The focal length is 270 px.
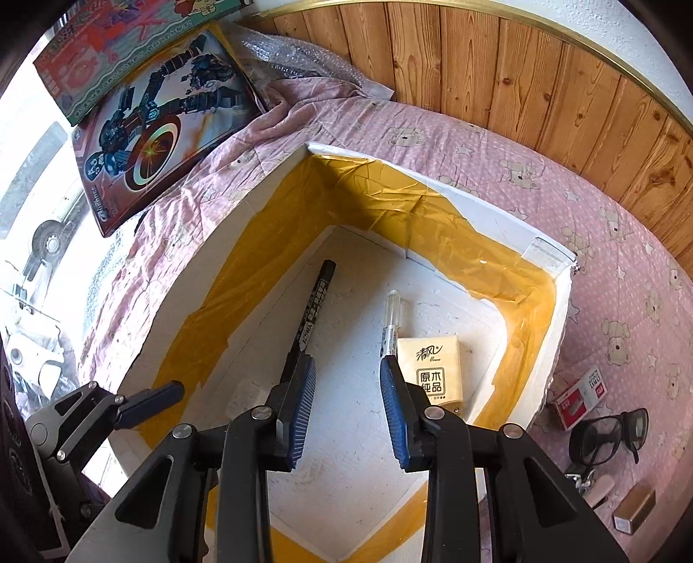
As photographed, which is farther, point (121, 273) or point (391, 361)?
point (121, 273)

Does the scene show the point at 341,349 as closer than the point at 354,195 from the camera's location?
No

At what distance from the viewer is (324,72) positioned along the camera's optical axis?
384mm

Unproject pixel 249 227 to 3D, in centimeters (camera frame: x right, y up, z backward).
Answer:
(-7.7, 5.3, -19.9)

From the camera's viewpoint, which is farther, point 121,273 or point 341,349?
point 121,273

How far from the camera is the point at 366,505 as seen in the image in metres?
0.184

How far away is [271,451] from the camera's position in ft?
0.217

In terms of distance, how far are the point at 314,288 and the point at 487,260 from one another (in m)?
0.162

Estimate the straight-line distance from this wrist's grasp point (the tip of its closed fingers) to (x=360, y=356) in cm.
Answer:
11.3

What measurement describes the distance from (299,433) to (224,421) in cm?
20.8

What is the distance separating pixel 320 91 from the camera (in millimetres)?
401

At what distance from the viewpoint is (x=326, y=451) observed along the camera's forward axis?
21.0 cm

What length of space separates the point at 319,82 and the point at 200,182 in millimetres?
291

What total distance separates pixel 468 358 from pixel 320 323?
0.478ft

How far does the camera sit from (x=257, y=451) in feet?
0.202

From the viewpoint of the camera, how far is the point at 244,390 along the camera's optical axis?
9.61 inches

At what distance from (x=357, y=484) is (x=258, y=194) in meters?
0.258

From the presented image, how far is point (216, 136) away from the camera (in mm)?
387

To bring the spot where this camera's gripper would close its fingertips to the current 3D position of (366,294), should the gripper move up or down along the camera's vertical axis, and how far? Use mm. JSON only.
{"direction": "up", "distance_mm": 35}

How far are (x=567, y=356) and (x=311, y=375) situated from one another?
25.8 centimetres

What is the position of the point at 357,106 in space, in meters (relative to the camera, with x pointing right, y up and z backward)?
(0.021, 0.336, -0.393)

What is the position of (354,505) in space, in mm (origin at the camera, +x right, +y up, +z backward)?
(7, -191, -185)

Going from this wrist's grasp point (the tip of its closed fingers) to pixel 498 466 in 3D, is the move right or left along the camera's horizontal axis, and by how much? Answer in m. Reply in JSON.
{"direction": "right", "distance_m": 0.045}

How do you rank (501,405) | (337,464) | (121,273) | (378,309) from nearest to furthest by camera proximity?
(501,405)
(337,464)
(378,309)
(121,273)

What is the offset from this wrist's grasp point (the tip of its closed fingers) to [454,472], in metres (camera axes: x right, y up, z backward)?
(0.027, -0.009, 0.076)

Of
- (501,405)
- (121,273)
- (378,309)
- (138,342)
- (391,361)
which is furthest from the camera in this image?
(121,273)

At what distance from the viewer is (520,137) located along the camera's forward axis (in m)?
0.314
